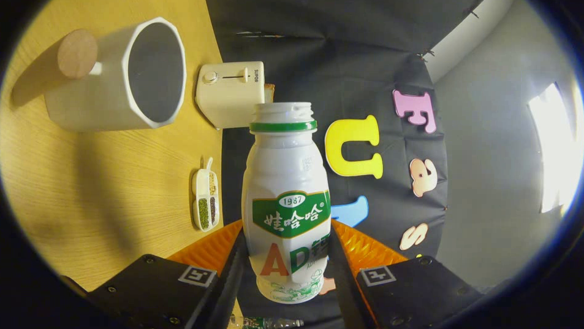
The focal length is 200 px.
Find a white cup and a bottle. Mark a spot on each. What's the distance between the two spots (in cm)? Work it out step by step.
White cup: at (128, 96), depth ≈ 9.4 cm
Bottle: at (287, 207), depth ≈ 10.0 cm
Difference across the image ≈ 12.5 cm
Depth difference = 10.0 − 9.4 = 0.6 cm
Total distance = √(difference across the image² + depth difference²) = √(12.5² + 0.6²) = 12.5 cm
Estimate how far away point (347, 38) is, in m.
1.129
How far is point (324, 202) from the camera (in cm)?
11.1
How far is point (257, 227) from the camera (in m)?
0.106
